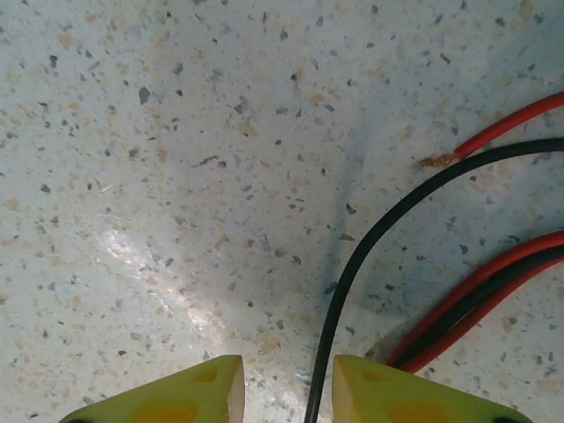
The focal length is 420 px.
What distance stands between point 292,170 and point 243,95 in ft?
0.076

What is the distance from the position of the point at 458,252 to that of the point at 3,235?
0.423ft

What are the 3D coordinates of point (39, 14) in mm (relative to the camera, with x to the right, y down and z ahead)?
(-66, -54, 114)

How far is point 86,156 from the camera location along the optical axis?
0.116m

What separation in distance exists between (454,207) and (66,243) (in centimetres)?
10.8

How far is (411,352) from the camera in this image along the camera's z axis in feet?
0.359

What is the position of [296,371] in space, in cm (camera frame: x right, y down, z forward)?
(0.4, 4.5, 11.5)

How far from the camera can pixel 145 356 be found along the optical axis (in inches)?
4.72

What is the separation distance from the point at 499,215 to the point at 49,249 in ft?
0.409

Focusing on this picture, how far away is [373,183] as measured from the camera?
4.25 inches

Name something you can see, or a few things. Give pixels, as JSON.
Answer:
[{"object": "black cable", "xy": [338, 293]}]

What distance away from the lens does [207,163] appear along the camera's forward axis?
11.3 centimetres

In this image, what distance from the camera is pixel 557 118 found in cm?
10.1

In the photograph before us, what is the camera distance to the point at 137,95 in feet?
0.370

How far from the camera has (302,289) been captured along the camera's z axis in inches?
4.44
